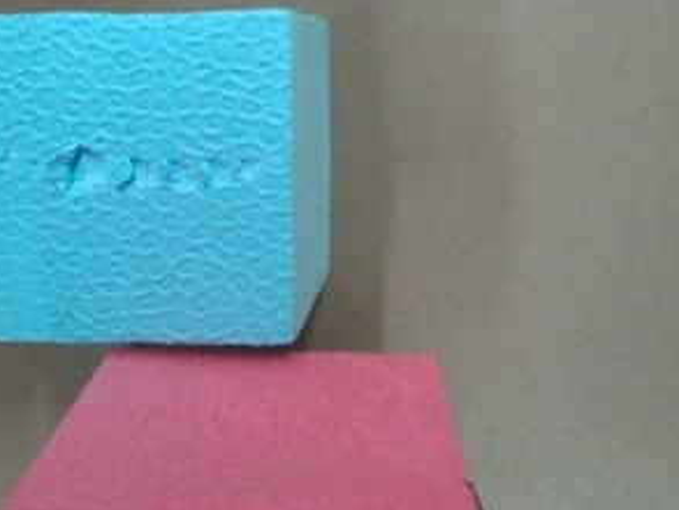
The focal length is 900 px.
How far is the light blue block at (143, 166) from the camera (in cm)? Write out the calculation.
Physical size ≈ 5.6 cm
Edge pixels: (141, 14), (147, 339)
Size in the image = √((147 - 141)² + (339 - 14)²) = 325 px
Distance = focal length × physical size / size in the image = 900 × 5.6 / 325 = 15.5 cm
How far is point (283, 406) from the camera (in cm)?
13.9
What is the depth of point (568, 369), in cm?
21.3
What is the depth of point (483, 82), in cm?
20.5
